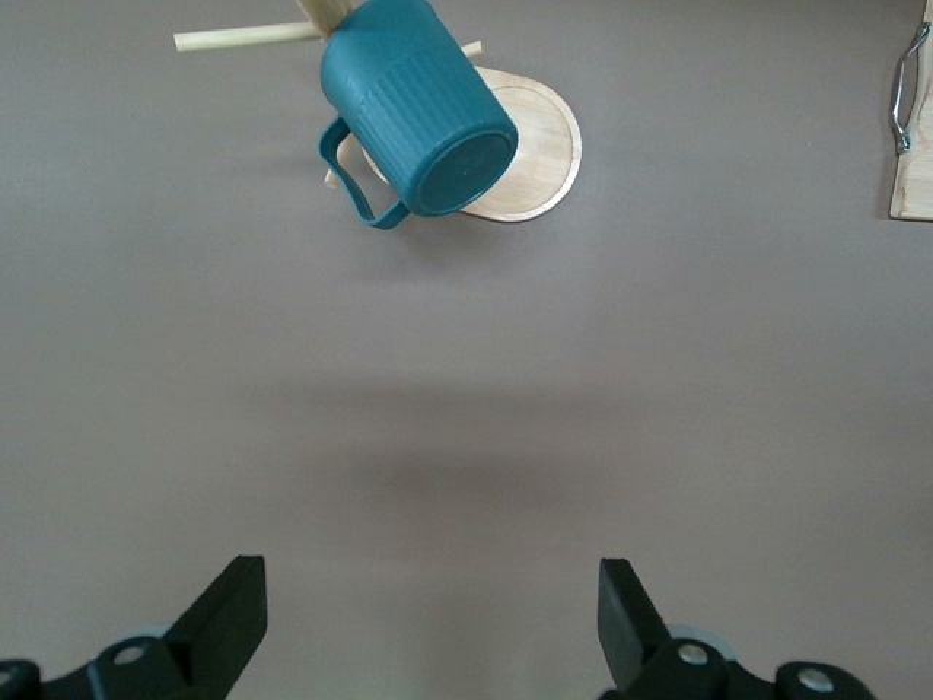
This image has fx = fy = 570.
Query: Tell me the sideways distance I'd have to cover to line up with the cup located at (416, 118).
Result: The left-right offset of the cup located at (416, 118) with respect to the end effector is 18mm left.
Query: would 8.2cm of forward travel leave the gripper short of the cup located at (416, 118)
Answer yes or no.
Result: Yes.
